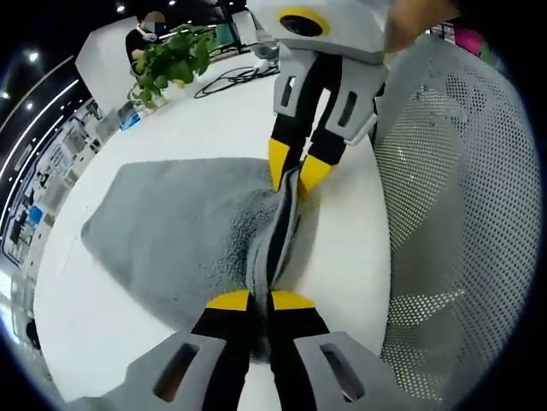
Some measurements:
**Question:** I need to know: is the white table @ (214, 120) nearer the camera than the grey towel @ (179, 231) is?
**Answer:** nope

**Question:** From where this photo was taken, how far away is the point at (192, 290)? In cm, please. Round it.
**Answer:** 12 cm

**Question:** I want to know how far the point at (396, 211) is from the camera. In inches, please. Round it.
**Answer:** 5 in

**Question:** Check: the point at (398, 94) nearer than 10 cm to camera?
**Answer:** nope

